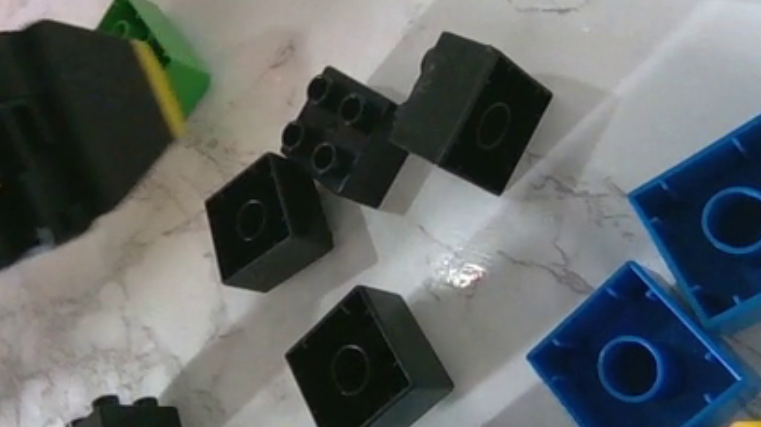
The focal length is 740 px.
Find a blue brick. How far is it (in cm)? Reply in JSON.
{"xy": [640, 377], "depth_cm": 15.2}
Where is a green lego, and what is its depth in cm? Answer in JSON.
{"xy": [135, 19], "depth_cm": 31.0}
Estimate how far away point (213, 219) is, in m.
0.237
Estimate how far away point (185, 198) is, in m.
0.288
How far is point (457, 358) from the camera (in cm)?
19.6
